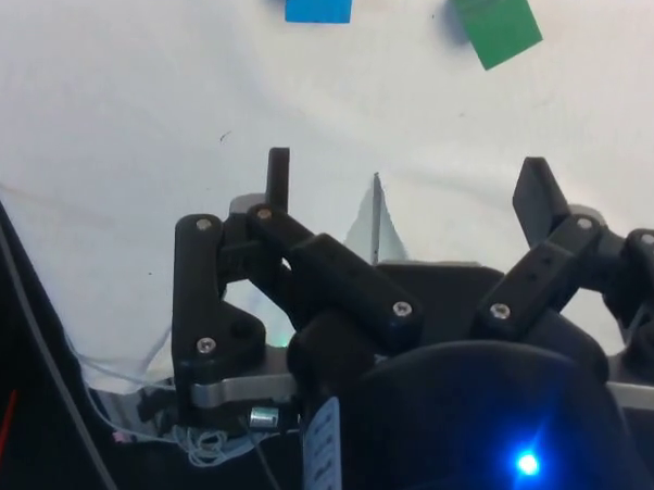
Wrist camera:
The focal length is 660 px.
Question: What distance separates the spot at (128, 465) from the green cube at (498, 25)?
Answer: 88.9 cm.

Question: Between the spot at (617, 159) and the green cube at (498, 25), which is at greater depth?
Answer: The spot at (617, 159).

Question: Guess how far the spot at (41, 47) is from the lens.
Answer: 55.8 cm.

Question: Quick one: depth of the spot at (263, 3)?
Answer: 54.2 cm.

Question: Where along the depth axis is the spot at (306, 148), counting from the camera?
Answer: 64.5 cm.

